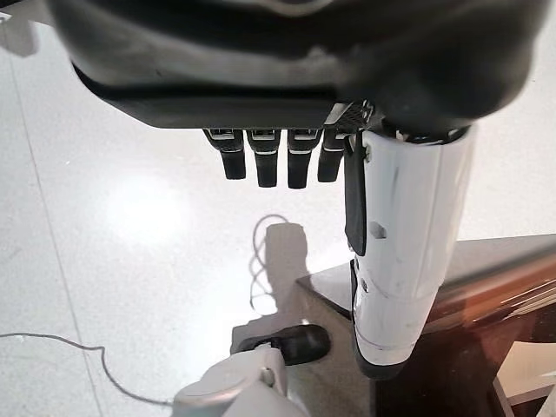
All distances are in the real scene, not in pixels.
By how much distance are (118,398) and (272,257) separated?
362 mm

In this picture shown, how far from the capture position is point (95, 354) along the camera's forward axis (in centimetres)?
51.2

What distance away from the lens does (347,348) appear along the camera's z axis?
1.704 ft

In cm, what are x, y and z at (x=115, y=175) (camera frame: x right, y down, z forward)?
(-37.5, -6.3, 62.3)

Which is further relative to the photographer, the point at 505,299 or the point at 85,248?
the point at 85,248

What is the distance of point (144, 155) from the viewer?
2.110 ft

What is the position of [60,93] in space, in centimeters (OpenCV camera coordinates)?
(-54.9, -27.1, 68.3)

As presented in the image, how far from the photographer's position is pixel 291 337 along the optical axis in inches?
19.09

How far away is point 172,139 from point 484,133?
2.522 ft

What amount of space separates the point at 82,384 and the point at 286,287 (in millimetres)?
399

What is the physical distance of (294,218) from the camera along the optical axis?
23.78 inches

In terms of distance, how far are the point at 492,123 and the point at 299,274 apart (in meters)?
0.628

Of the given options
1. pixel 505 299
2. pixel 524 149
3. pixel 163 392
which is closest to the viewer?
pixel 505 299

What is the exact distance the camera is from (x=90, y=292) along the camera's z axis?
543 millimetres

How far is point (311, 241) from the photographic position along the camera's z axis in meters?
0.587

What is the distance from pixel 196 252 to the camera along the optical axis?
0.571 m

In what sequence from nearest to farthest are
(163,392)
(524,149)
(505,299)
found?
(505,299) < (163,392) < (524,149)

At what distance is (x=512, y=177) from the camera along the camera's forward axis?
66.8 cm

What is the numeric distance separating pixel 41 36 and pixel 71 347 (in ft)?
2.589

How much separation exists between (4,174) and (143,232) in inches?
13.61

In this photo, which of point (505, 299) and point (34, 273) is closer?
point (505, 299)

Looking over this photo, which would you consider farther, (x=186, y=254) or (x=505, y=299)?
(x=186, y=254)

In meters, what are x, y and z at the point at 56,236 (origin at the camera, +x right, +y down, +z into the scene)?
(-0.470, 0.066, 0.575)
